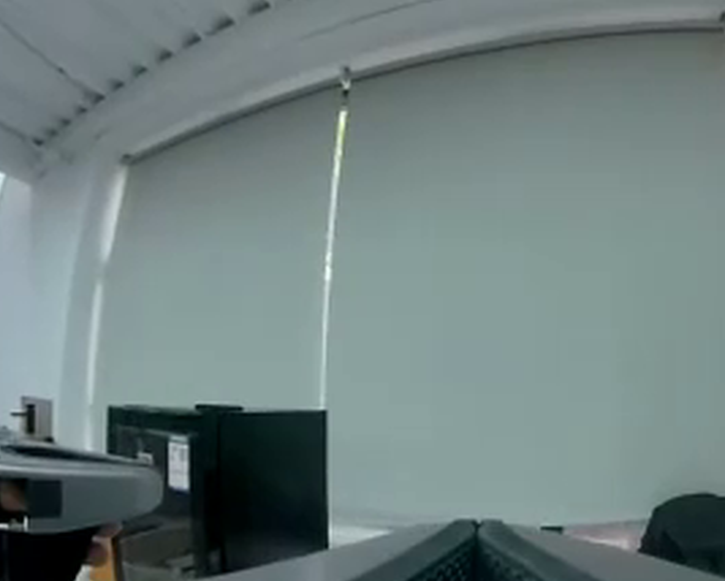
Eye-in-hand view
Prompt: Tell me if the spot at pixel (509,14) is nearer to the camera than 0.9 metres. Return JSON.
Response: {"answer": false}

Prompt: Tell me if the spot at pixel (460,538) is nearer to the camera than 0.2 metres. Return JSON.
Response: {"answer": true}

Prompt: Tell me if the spot at pixel (343,498) is nearer to the camera than 3 metres. Return JSON.
Response: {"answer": true}

Prompt: Tell me if the spot at pixel (644,90) is nearer to the camera than 0.6 metres. Return JSON.
Response: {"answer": false}

Prompt: Tell me if the spot at pixel (411,316) is nearer to the camera than 2 metres. Return JSON.
Response: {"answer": true}

